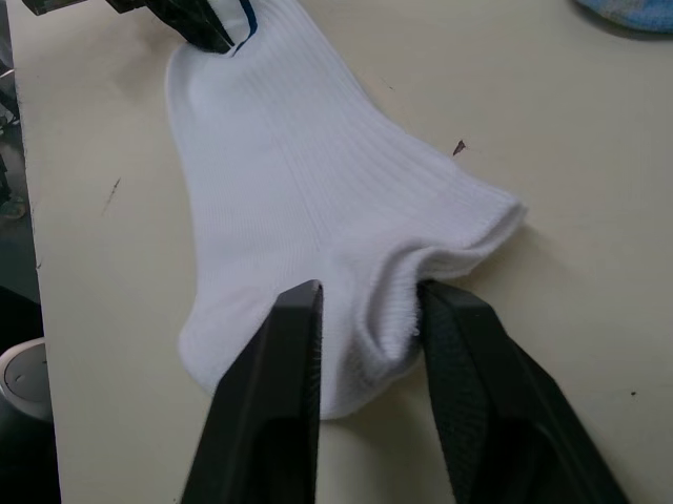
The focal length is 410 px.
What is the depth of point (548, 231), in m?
0.114
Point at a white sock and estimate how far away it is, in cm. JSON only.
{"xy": [309, 188], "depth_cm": 15.1}
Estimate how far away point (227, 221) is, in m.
0.157
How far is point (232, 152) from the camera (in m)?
0.176
